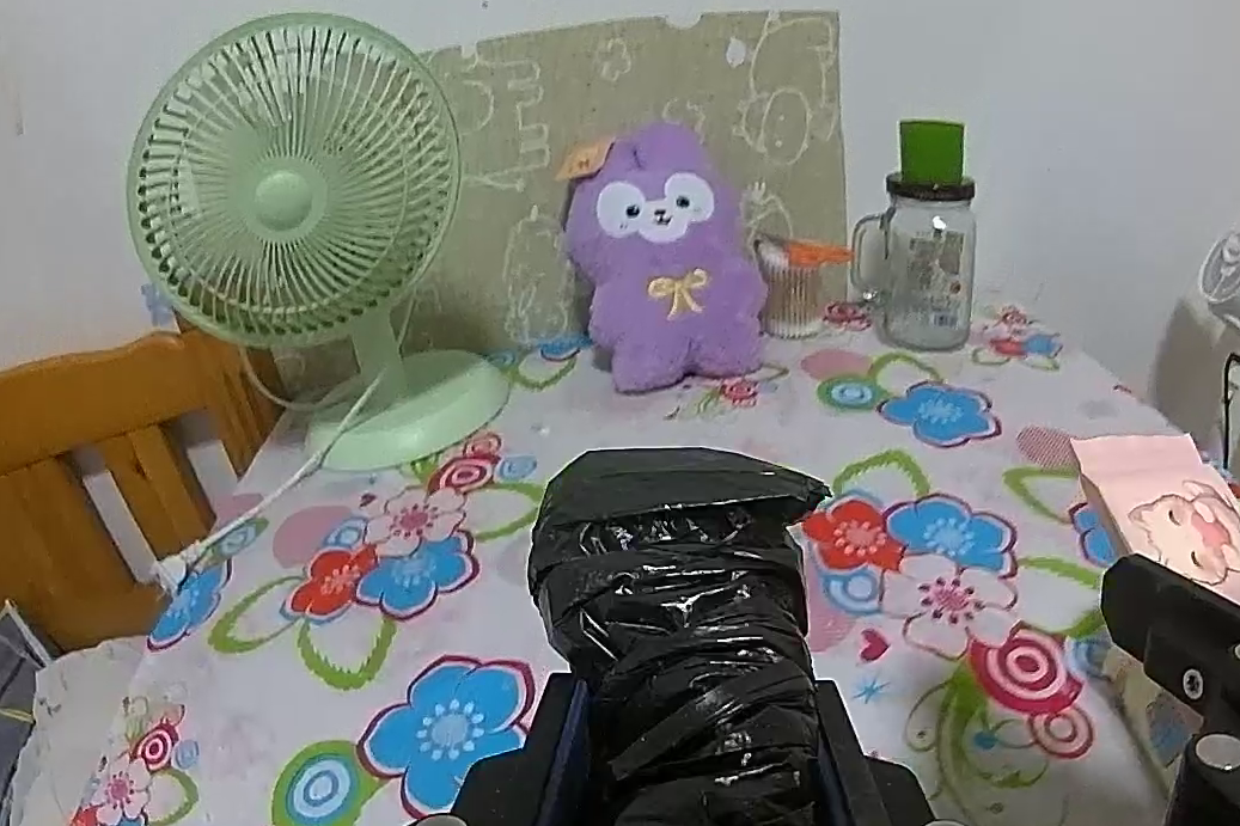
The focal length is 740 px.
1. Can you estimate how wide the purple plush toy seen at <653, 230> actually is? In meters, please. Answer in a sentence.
For the purple plush toy seen at <653, 230>, the width is 0.123 meters.
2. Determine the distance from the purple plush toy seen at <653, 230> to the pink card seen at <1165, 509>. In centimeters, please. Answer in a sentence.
From the purple plush toy seen at <653, 230> to the pink card seen at <1165, 509> it is 45.8 centimeters.
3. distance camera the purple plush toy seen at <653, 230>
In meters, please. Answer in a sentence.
The z-distance from the camera to the purple plush toy seen at <653, 230> is 0.522 meters.
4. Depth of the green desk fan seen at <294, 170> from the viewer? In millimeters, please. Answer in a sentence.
Measured from the camera, the green desk fan seen at <294, 170> is 340 millimeters away.
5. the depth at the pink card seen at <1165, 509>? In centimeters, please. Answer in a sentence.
In camera coordinates, the pink card seen at <1165, 509> has a depth of 13.3 centimeters.
